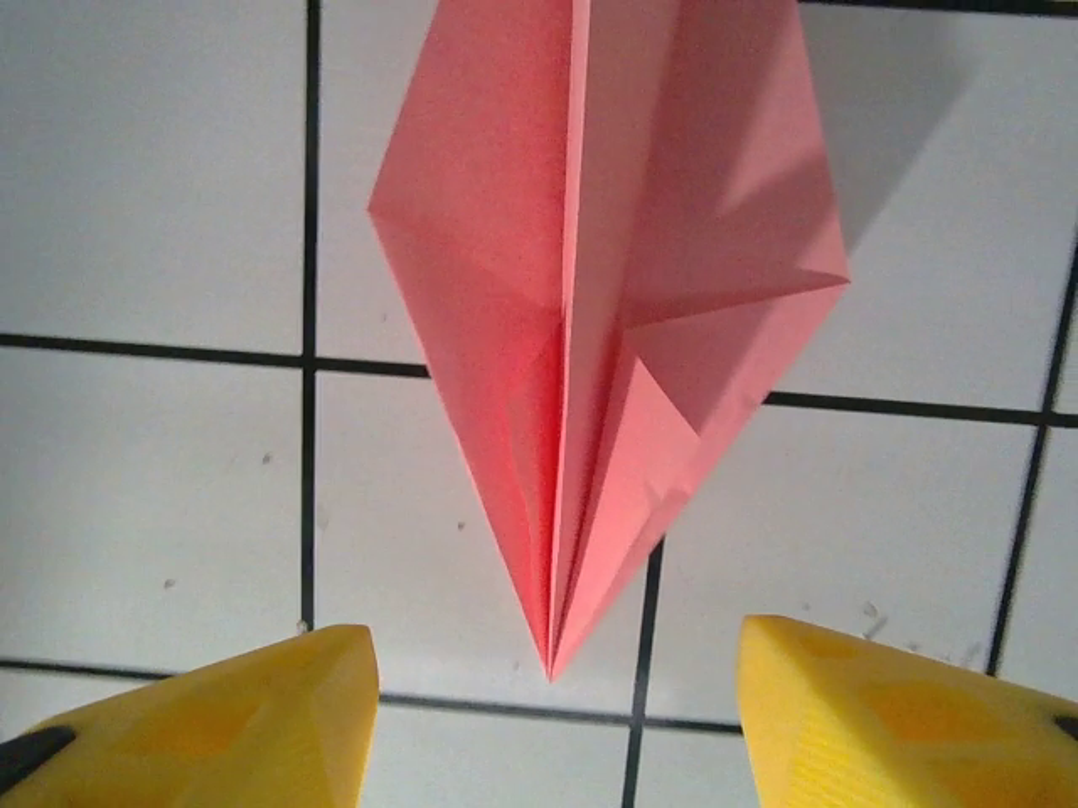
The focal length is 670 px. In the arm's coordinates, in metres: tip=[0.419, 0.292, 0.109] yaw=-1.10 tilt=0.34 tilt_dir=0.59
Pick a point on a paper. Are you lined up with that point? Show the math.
Paper: pixel (679, 278)
Where the gripper would land: (562, 513)
Error right in the image ≈ 0.030 m
Error up in the image ≈ 0.057 m
Image right, in the arm's axes = (cos(yaw), sin(yaw)) = (cos(-1.10), sin(-1.10)) = (0.454, -0.891)
Image up, in the arm's axes = (-sin(yaw), cos(yaw)) = (0.891, 0.454)
Move = error right × image right + error up × image up = 0.030 × (0.454, -0.891) + 0.057 × (0.891, 0.454) = (0.064, -0.001) m
New position = tip + move = (0.419, 0.292) + (0.064, -0.001) = (0.483, 0.291) m
Length of the move = √(0.064² + (-0.001)²) = 0.064 m
Lined up (within 0.02 m)? 0.064 ≥ 0.02, so no
